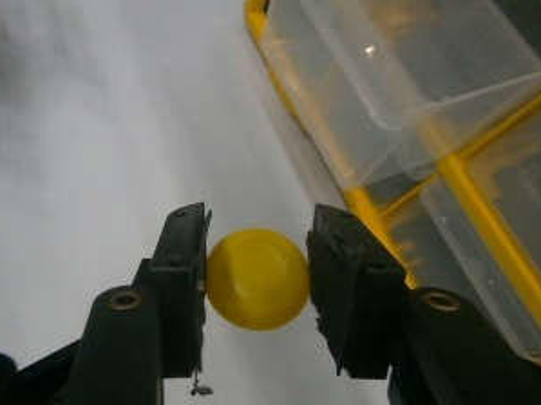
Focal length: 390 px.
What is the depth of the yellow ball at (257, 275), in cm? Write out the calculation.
True size: about 2.3 cm
Opposite edges: (257, 228), (257, 329)
Size in pixels = 329 - 228 = 101 px
Distance = focal length * true size / size in pixels = 390 * 2.3 / 101 = 8.9 cm
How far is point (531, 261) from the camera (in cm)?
21.0
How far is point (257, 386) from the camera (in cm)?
28.2
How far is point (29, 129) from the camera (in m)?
0.333
